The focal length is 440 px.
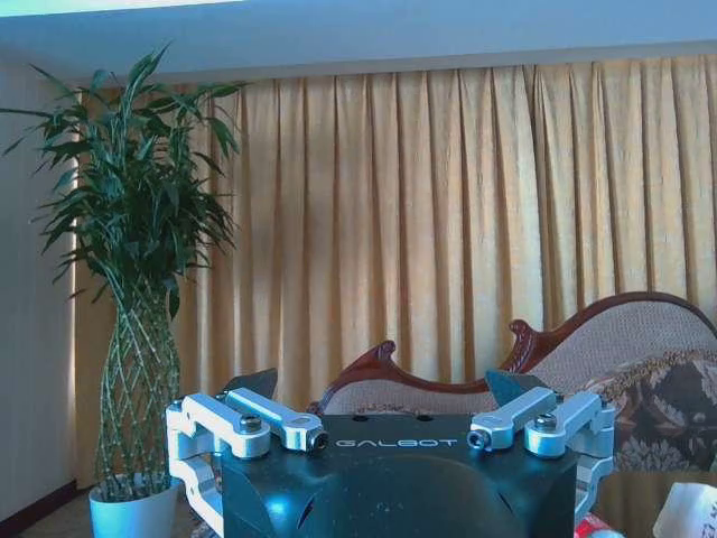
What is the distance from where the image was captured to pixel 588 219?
2.402 metres

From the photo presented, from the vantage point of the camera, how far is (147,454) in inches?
71.75

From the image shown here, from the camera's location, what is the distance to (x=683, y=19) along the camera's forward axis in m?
1.945

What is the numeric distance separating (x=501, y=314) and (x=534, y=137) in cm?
99.4

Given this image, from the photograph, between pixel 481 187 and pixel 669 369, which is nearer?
pixel 669 369

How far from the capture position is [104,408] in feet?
5.760

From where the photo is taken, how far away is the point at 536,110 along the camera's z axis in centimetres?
243.0

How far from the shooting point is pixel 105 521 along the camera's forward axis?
1650mm

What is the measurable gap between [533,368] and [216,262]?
1739 mm

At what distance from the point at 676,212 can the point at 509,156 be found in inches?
36.92

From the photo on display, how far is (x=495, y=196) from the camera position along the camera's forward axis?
7.882ft

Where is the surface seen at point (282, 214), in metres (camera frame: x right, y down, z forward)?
(-0.437, -0.342, 2.494)

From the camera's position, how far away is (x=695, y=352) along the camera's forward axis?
155.2 cm

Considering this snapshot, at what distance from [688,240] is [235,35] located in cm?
251.6

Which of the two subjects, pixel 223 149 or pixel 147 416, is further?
pixel 223 149

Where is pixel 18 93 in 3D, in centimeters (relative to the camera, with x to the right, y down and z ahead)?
(-170.1, -90.4, 217.9)

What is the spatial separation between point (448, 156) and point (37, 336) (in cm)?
237.6

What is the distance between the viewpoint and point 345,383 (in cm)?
184.1

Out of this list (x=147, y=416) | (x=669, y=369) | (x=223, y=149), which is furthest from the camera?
(x=223, y=149)

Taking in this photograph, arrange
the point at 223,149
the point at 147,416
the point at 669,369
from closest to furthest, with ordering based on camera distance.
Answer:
the point at 669,369 < the point at 147,416 < the point at 223,149

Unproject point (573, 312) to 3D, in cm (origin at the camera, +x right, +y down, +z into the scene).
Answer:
(113.7, 19.8, 234.8)

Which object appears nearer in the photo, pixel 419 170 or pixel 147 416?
pixel 147 416

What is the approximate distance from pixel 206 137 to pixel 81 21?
2.622 ft
